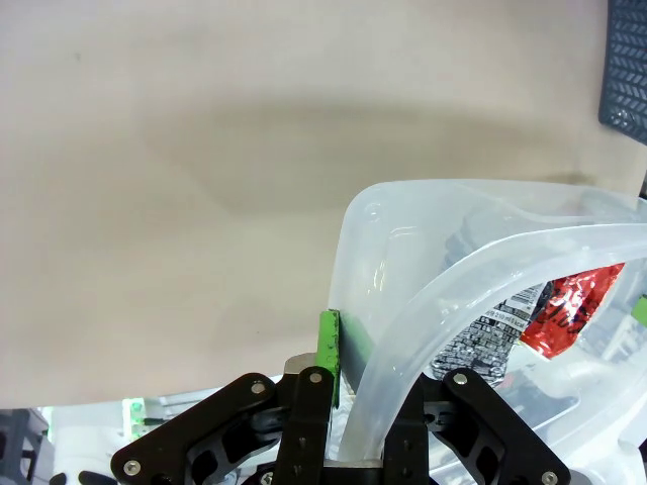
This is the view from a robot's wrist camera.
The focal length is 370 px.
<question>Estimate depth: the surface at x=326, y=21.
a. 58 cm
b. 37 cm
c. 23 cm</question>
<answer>c</answer>
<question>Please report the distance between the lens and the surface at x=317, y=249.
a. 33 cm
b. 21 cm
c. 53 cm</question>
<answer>a</answer>
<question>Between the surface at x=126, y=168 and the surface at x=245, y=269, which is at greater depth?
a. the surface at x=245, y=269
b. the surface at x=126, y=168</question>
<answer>a</answer>
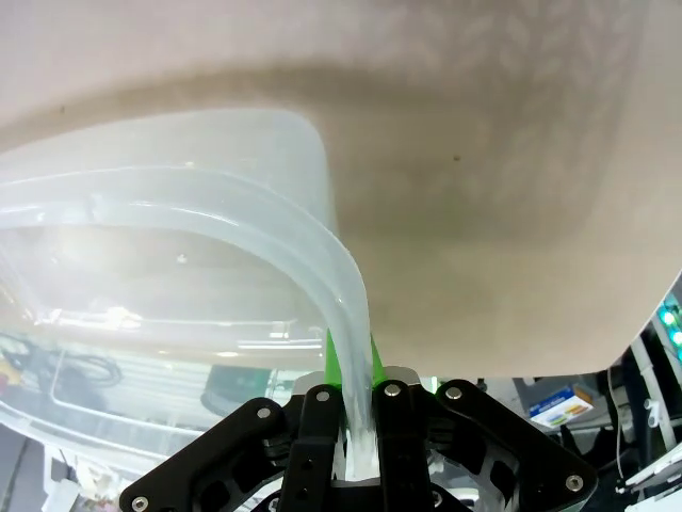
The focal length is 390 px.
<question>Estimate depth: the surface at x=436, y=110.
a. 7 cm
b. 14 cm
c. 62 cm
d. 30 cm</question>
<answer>b</answer>
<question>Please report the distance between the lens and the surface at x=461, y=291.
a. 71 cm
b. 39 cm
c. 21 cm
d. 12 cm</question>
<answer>c</answer>
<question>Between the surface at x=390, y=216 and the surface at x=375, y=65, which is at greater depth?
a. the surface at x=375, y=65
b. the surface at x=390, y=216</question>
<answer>b</answer>
